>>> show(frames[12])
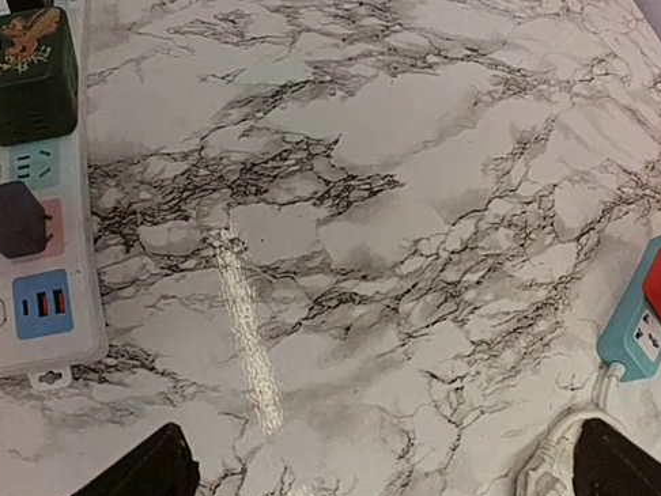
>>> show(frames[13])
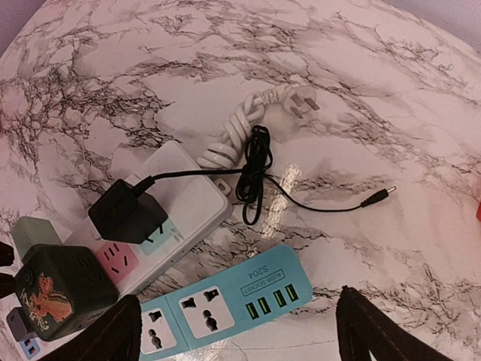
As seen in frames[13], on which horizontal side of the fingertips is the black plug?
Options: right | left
left
